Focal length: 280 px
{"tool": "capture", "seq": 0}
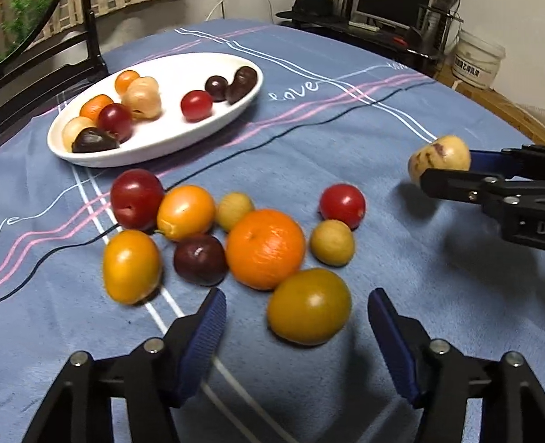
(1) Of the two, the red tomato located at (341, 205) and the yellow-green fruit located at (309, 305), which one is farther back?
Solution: The red tomato
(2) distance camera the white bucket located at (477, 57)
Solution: 82.8 cm
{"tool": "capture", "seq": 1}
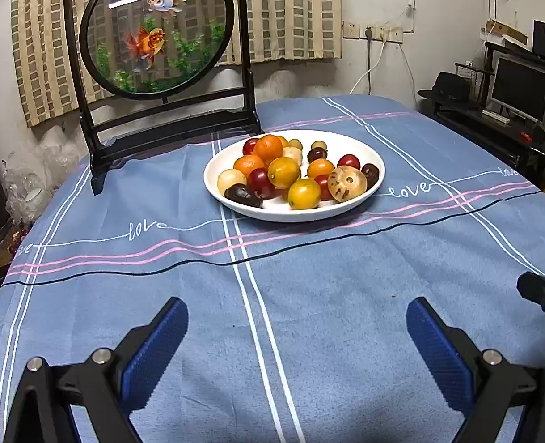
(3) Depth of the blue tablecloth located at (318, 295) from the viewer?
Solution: 24.6 cm
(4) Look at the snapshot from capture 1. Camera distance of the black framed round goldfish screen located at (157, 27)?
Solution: 38.1 cm
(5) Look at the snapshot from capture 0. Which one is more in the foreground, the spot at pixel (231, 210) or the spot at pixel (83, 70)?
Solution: The spot at pixel (231, 210)
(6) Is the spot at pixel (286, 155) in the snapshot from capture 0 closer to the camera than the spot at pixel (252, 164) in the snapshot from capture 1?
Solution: Yes
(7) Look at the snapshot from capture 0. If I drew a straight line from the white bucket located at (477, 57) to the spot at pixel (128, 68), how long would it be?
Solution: 136.3 cm
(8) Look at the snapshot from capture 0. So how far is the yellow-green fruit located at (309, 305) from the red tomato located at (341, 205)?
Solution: 7.6 cm
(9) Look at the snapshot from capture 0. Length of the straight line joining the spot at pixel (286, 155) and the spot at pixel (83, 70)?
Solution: 40.4 cm
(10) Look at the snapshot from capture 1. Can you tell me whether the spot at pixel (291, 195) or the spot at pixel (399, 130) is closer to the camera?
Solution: The spot at pixel (291, 195)
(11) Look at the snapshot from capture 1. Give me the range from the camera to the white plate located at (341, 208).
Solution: 29.2 cm
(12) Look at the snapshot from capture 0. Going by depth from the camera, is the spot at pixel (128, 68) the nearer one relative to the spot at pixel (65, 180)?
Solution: No
